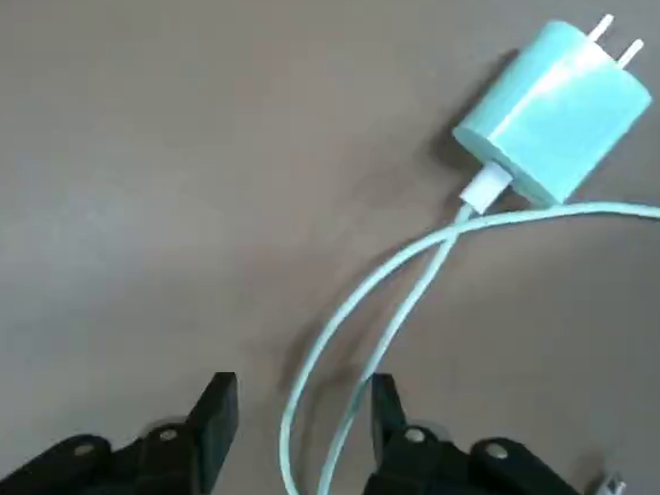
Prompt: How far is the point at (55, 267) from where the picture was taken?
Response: 0.18 metres

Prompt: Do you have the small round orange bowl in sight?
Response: no

